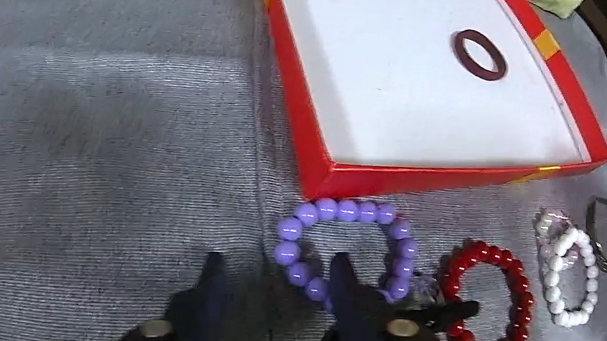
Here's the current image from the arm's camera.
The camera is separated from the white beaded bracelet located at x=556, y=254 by 6 in.
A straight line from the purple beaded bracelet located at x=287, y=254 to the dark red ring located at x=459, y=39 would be 8 in long.
